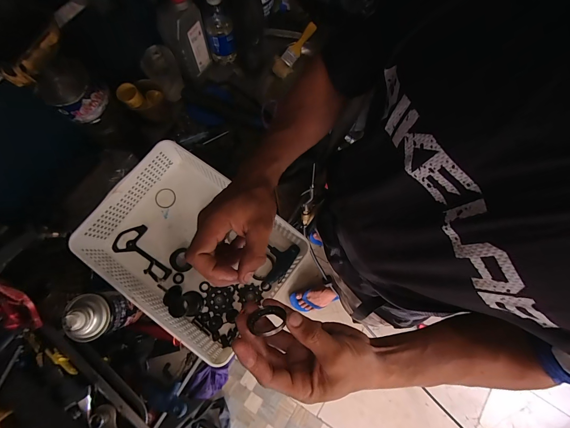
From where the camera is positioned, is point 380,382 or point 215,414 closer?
point 380,382

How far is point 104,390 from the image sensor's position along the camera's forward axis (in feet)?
1.392

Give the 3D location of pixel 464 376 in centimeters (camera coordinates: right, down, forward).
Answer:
(20.3, 18.4, 31.8)

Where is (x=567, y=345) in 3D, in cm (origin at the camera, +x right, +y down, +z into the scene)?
(22.6, 10.5, 22.4)

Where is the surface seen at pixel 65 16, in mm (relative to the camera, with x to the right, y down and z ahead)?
(-315, -283, 402)

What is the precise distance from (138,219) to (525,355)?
0.620 m

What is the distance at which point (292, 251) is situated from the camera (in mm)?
533

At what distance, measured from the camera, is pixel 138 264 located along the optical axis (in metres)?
0.523

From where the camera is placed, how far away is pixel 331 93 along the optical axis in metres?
0.396

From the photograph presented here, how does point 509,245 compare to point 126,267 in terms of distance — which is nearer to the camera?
point 509,245

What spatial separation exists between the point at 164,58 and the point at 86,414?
2.110 ft

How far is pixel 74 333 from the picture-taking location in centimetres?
36.6

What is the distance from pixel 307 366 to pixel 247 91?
0.601 m

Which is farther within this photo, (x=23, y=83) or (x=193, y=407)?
(x=193, y=407)

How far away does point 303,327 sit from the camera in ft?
0.910

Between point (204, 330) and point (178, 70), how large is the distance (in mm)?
537

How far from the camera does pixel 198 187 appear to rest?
1.876ft

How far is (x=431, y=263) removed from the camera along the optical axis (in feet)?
0.936

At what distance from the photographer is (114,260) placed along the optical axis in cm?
51.7

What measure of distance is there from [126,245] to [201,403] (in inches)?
37.26

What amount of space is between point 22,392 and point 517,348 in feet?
2.199

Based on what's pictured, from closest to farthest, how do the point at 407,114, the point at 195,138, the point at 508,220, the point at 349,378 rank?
the point at 508,220 < the point at 407,114 < the point at 349,378 < the point at 195,138

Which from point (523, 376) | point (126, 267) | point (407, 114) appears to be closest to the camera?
point (407, 114)
